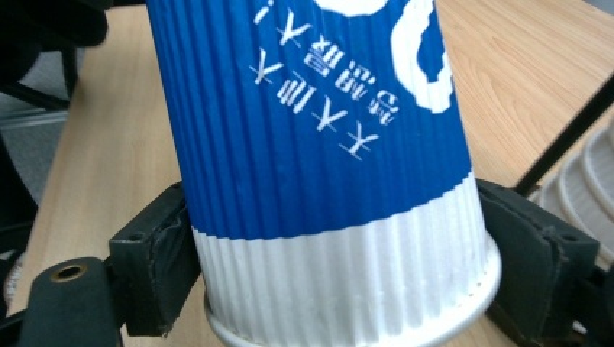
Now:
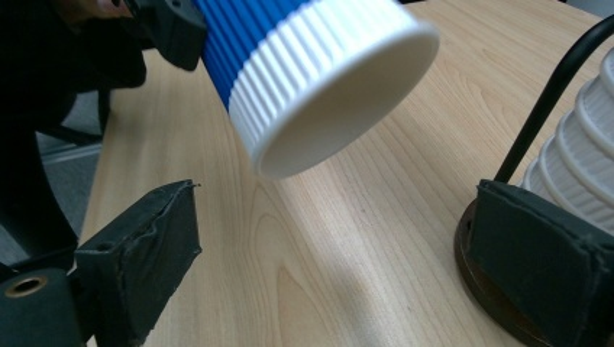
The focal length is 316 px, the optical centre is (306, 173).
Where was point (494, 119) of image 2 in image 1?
[505, 112]
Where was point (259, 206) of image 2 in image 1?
hidden
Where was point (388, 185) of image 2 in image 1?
hidden
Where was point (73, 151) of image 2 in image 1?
[41, 116]
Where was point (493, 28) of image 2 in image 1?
[503, 16]
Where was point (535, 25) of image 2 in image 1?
[546, 16]
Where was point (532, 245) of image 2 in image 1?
on the gripper
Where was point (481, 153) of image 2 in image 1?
[491, 148]
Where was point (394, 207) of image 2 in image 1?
hidden
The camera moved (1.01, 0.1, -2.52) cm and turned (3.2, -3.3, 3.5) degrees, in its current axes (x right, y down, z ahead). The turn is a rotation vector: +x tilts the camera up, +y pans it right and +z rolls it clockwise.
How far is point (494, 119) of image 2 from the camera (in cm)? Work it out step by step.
Match in image 1: (505, 112)
Lens distortion: small
Corrected for the turn = (505, 112) rotated by (-3.2, 3.3, -3.5) degrees = (525, 115)
Parallax in x = 525 - 494 = 31 px
Pixels from centre = 525 - 306 = 219 px
Depth = (focal length · move right - pixels from centre · move ahead) / parallax = (316 · 1.01 - 219 · (-2.52)) / 31 = (319.16 - (-551.88)) / 31 = 871.04 / 31 = 28.1 cm
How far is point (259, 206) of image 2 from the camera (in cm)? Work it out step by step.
Match in image 1: hidden, so can't triangulate
Depth by eye ≈ 22.6 cm
